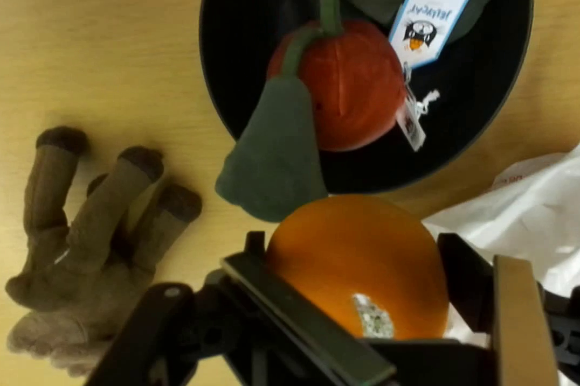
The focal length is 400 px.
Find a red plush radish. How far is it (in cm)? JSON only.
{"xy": [357, 100], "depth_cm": 21.5}
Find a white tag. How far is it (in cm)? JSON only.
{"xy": [425, 30], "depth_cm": 25.5}
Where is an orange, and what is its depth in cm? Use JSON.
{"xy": [357, 251], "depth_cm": 13.1}
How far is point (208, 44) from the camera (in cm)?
23.7
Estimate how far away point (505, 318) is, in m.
0.095
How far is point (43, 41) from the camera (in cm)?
27.7
